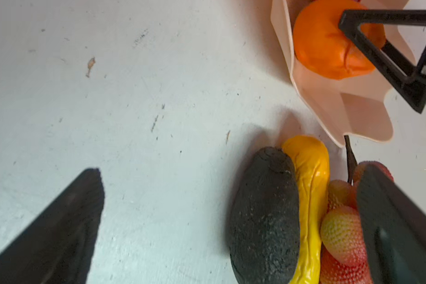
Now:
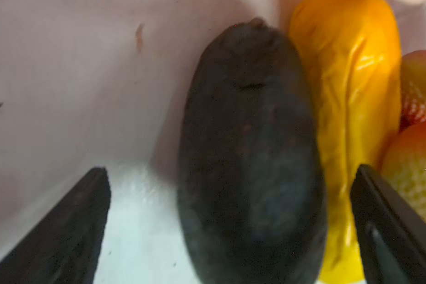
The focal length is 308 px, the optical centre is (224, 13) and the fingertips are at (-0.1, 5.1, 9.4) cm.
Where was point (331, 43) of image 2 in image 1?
[306, 162]
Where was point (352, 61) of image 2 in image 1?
[314, 173]
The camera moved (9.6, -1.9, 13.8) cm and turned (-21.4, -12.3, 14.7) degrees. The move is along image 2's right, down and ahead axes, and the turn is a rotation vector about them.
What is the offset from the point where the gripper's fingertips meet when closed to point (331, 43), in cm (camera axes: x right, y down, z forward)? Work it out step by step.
Same point in image 1: (306, 162)
Lens distortion: small
Corrected for the turn = (306, 162) rotated by (21.4, 12.3, -14.7) degrees = (393, 11)
Disparity in x = 393 − 331 = 62 px
Pixels from centre = 393 − 224 = 169 px
Depth = (focal length × move right − pixels from centre × move ahead) ÷ disparity = (308 × 9.6 − 169 × 13.8) ÷ 62 = (2956.8 − 2332.2) ÷ 62 = 624.6 ÷ 62 = 10.1 cm
Right of the camera = (x − centre x) × depth ÷ focal length = (331 − 224) × 10.1 ÷ 308 = 3.5 cm
Down from the camera = (y − centre y) × depth ÷ focal length = (43 − 13) × 10.1 ÷ 308 = 1.0 cm
Offset = (right, down, depth) − fingertips = (3.5, 1.0, 10.1) − (-0.1, 5.1, 9.4) = (3.6, -4.1, 0.7) cm
Between the fingers? no
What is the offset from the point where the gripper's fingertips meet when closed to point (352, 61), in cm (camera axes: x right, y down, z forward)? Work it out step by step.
Same point in image 1: (314, 173)
Lens distortion: small
Corrected for the turn = (314, 173) rotated by (21.4, 12.3, -14.7) degrees = (402, 20)
Disparity in x = 402 − 352 = 50 px
Pixels from centre = 402 − 224 = 178 px
Depth = (focal length × move right − pixels from centre × move ahead) ÷ disparity = (308 × 9.6 − 178 × 13.8) ÷ 50 = (2956.8 − 2456.4) ÷ 50 = 500.4 ÷ 50 = 10.0 cm
Right of the camera = (x − centre x) × depth ÷ focal length = (352 − 224) × 10.0 ÷ 308 = 4.2 cm
Down from the camera = (y − centre y) × depth ÷ focal length = (61 − 13) × 10.0 ÷ 308 = 1.6 cm
Offset = (right, down, depth) − fingertips = (4.2, 1.6, 10.0) − (-0.1, 5.1, 9.4) = (4.3, -3.5, 0.6) cm
Between the fingers? no
